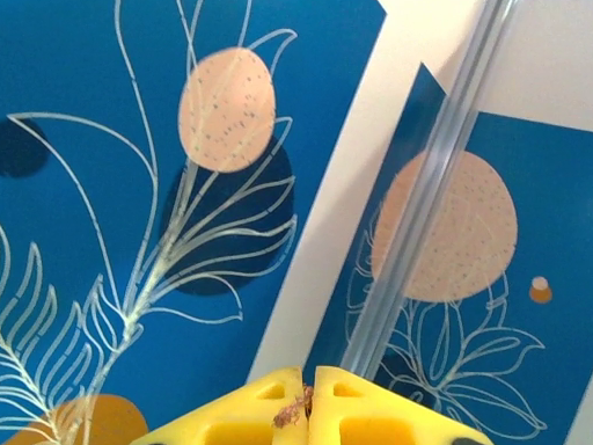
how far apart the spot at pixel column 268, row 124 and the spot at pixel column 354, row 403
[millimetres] Approximately 353 millimetres.
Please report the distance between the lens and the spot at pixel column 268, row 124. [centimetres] Approximately 40.6 centimetres.
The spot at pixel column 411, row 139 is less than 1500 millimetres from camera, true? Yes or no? Yes.
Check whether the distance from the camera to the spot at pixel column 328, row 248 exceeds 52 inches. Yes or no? No.
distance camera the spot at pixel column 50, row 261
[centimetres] Approximately 29.2 centimetres.
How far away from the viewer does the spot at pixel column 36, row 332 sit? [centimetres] Approximately 29.9 centimetres.
